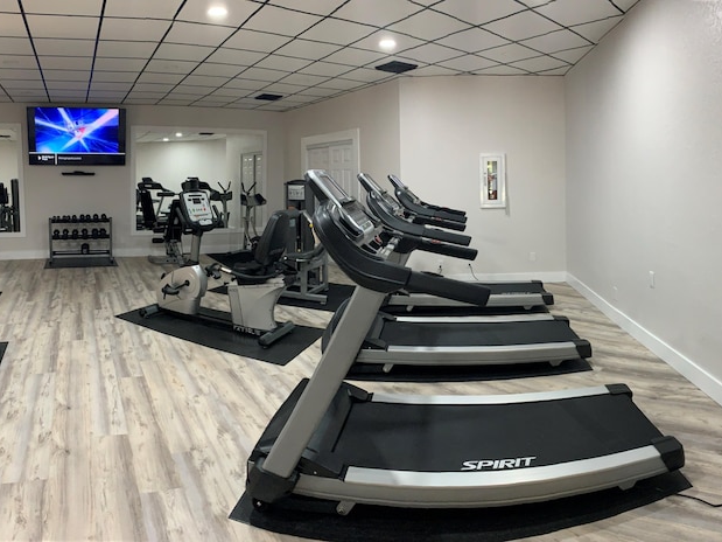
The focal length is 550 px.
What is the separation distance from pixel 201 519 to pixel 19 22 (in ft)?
13.8

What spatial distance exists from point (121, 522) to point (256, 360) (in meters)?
1.90

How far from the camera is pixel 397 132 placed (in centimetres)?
658

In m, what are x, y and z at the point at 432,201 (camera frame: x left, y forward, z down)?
(-0.85, 6.60, -0.83)

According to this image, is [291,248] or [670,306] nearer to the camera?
[670,306]

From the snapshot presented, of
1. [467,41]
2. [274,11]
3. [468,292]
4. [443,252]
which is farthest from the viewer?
[467,41]

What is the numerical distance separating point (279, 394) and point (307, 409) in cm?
140

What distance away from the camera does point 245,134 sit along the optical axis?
31.1 ft

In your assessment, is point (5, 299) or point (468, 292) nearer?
point (468, 292)

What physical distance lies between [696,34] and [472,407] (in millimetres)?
2715

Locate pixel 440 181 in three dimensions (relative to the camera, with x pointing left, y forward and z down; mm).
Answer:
(-953, 6605, -1072)

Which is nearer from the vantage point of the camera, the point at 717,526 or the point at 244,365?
the point at 717,526

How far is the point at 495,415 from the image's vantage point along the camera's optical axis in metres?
2.51

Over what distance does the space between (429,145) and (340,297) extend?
85.6 inches

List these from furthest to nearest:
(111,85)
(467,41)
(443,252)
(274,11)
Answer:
(111,85) > (467,41) > (274,11) > (443,252)

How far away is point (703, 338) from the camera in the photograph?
132 inches

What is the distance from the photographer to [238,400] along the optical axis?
10.4 feet

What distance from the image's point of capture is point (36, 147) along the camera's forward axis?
27.3 ft

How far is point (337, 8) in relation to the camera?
407cm

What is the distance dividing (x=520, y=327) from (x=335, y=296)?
2.36 metres

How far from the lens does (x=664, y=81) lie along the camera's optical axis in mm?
3852

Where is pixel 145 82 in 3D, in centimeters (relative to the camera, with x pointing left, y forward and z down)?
(271, 687, -236)

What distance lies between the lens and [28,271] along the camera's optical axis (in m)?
7.47
